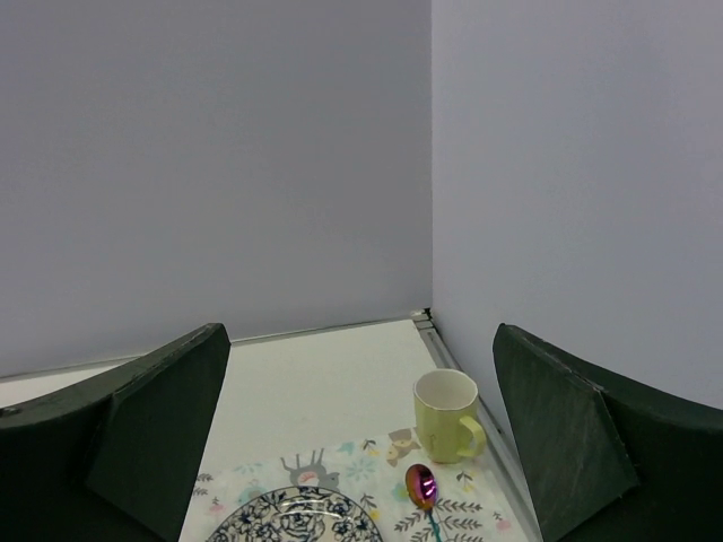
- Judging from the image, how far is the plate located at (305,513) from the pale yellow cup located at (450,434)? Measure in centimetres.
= 20.5
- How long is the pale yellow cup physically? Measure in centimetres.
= 12.4
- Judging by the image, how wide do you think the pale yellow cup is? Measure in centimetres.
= 7.9
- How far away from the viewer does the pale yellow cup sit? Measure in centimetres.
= 56.7
